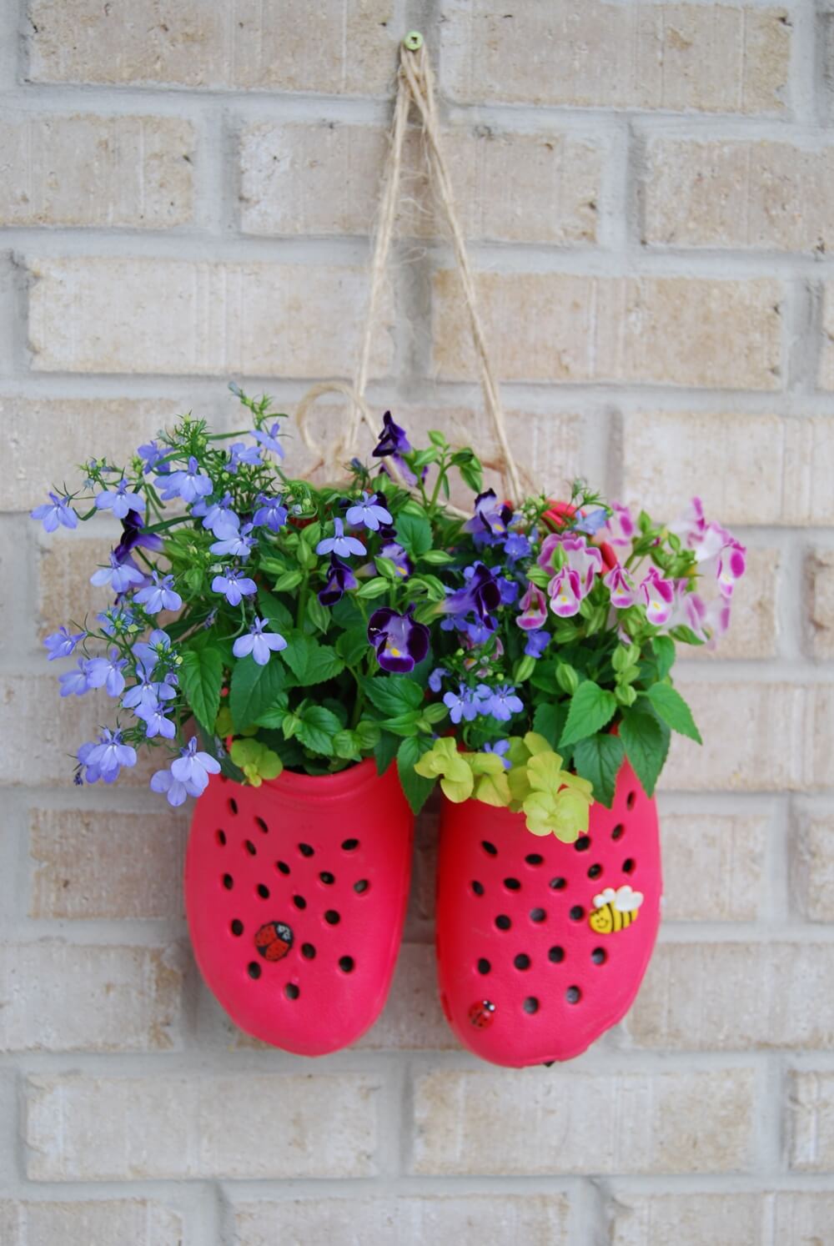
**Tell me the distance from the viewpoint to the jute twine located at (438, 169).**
85.3 cm

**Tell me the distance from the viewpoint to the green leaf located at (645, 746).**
77.1 cm

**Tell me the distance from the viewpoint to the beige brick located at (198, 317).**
87.6 cm

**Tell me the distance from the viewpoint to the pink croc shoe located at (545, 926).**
79.9 cm

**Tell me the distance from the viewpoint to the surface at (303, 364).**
87.9 cm

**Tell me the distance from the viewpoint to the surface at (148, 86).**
86.5 cm

